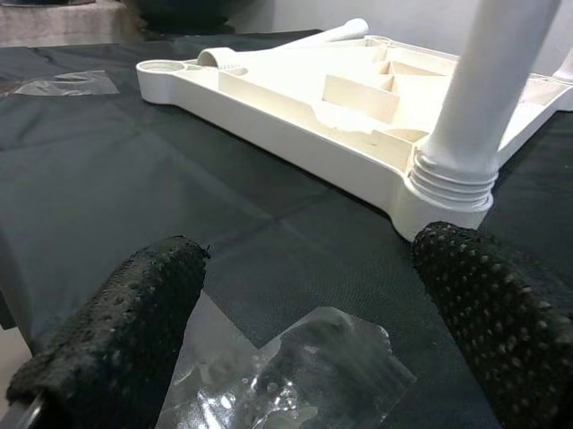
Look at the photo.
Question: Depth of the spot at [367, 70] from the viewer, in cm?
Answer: From the lens, the spot at [367, 70] is about 48.7 centimeters away.

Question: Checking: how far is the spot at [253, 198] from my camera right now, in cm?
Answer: The spot at [253, 198] has a depth from the camera of 23.7 centimeters.

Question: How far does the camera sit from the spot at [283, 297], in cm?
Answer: In this image, the depth of the spot at [283, 297] is roughly 17.1 centimeters.

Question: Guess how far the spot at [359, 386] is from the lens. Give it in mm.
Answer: The spot at [359, 386] sits 136 millimeters from the camera.

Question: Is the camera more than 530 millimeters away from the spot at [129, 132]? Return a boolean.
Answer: false

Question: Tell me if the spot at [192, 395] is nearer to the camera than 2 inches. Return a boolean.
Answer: false

